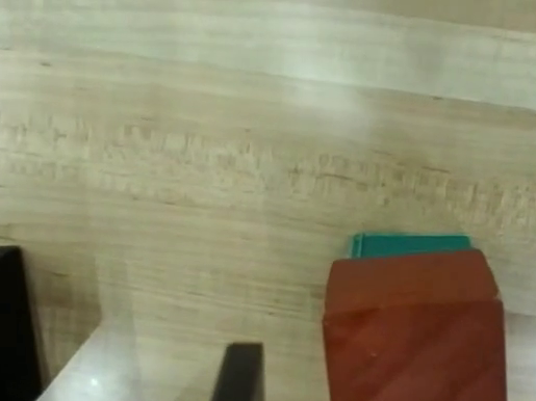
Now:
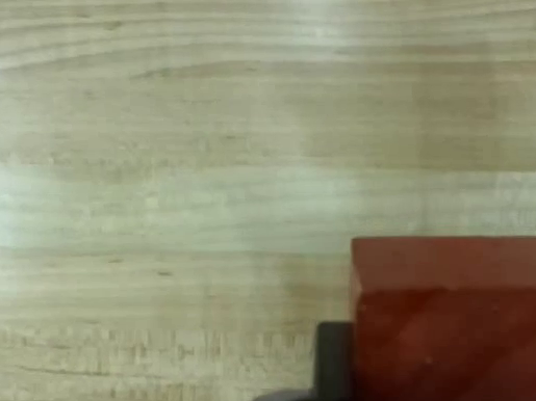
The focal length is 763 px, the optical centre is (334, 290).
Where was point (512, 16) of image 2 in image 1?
out of view
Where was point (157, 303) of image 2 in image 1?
[38, 90]
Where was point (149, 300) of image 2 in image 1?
[31, 86]
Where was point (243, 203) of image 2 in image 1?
[114, 9]
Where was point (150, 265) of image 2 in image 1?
[34, 55]
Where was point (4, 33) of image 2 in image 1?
out of view
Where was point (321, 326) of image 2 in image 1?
on the gripper
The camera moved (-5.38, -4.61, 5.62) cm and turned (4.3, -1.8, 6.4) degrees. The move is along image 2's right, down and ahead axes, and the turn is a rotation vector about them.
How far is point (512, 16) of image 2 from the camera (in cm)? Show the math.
Match in image 1: out of view, so can't triangulate
Estimated depth ≈ 21.6 cm
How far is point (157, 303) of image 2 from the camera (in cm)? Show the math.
Match in image 1: (38, 90)
Lens distortion: small
With the camera's turn undone = (38, 90) rotated by (-4.3, 1.8, -6.4) degrees = (53, 184)
Parallax in y = 184 − 303 = -119 px
Pixels from centre = 184 − 290 = -106 px
Depth = (focal length × move down − pixels from centre × move ahead) / parallax = (763 × (-4.61) − (-106) × 5.62) / (-119) = (-3517.43 − (-595.72)) / (-119) = -2921.71 / (-119) = 24.6 cm
